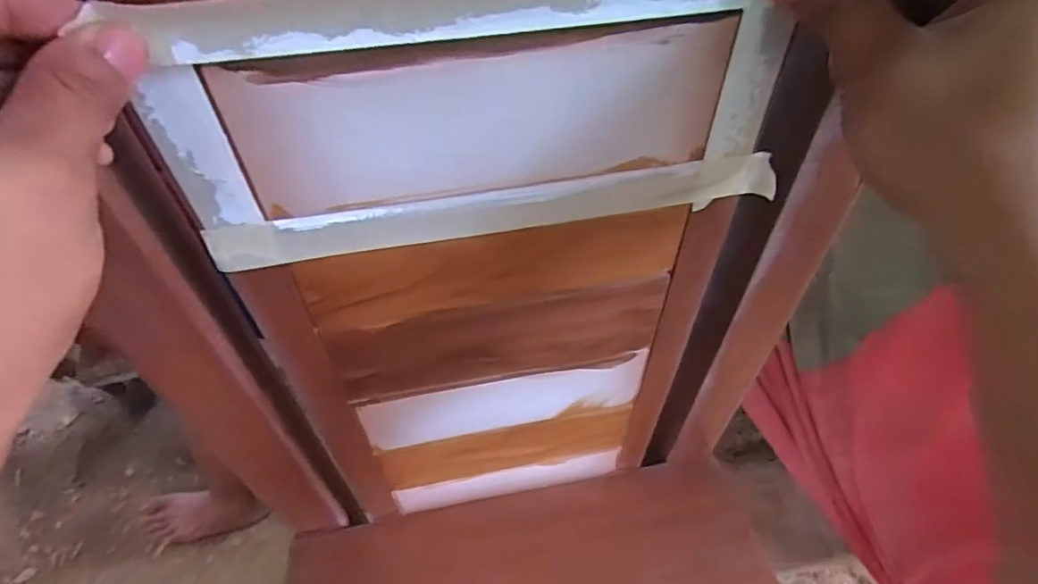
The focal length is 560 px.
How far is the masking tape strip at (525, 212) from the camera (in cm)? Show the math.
Opposite edges: (211, 252), (771, 176)
Actual size ≈ 27.3 cm
Apparent size = sqrt((771 - 211)^2 + (252 - 176)^2) = 565 px
Depth = focal length * actual size / apparent size = 560 * 27.3 / 565 = 27.1 cm
